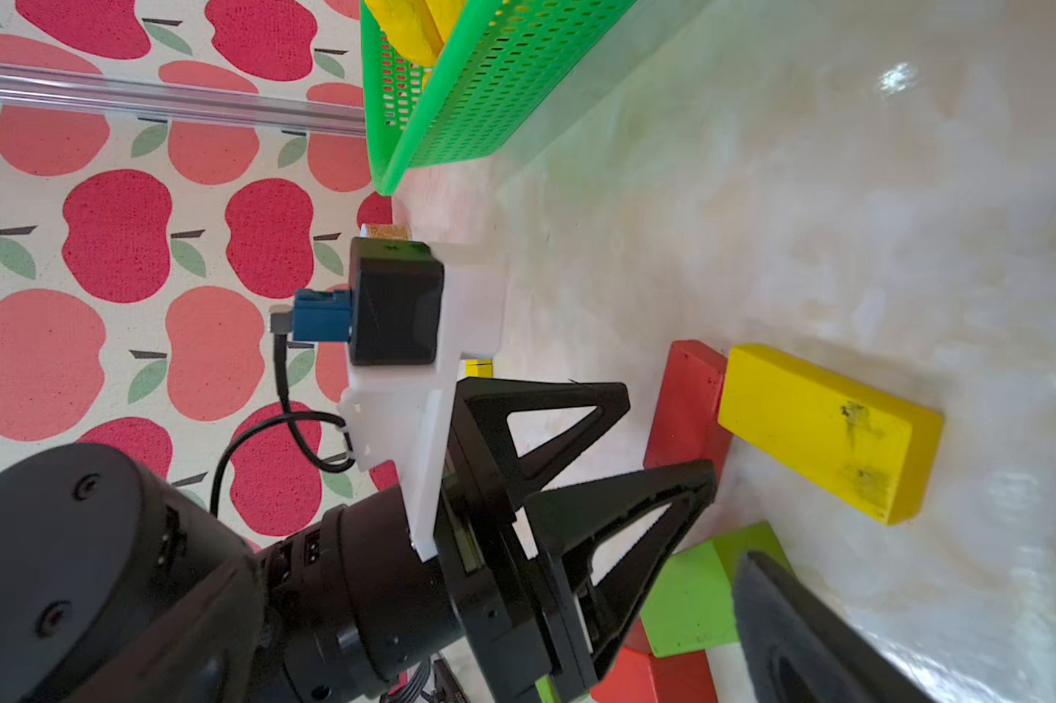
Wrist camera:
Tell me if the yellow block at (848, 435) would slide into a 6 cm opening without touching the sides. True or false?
True.
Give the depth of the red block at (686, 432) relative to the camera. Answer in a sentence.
The red block at (686, 432) appears at a camera distance of 20.6 cm.
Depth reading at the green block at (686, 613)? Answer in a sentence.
From the viewpoint of this photo, the green block at (686, 613) is 18.9 cm away.
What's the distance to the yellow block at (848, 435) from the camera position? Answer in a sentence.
The yellow block at (848, 435) appears at a camera distance of 14.7 cm.
